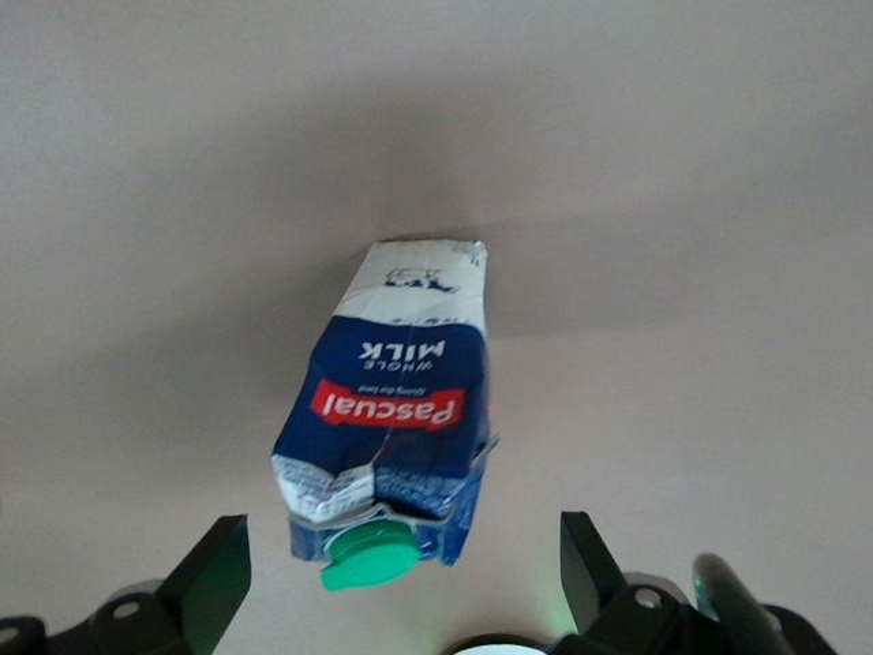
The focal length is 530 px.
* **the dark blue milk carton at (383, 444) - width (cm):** 6.9
